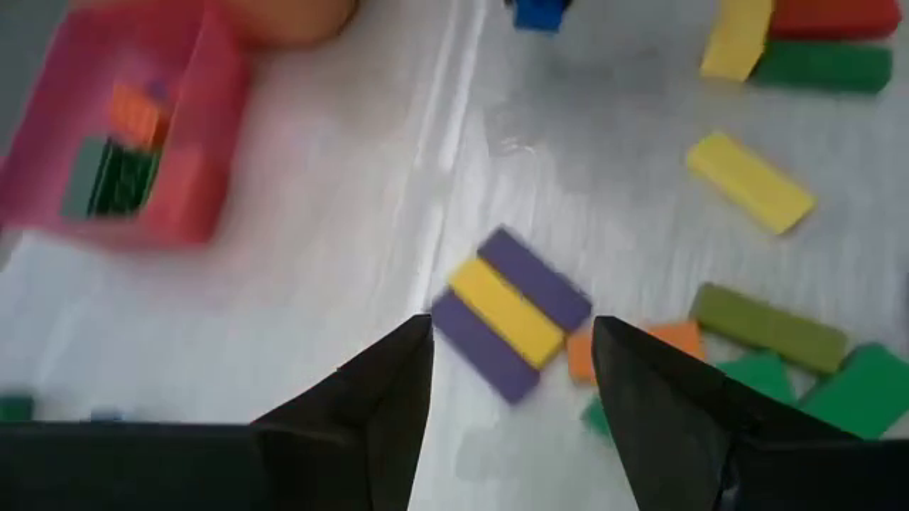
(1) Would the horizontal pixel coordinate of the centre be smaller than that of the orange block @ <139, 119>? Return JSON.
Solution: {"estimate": "no"}
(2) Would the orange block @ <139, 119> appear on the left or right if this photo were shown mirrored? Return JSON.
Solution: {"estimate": "right"}
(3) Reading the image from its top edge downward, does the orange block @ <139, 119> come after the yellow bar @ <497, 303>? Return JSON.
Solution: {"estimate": "no"}
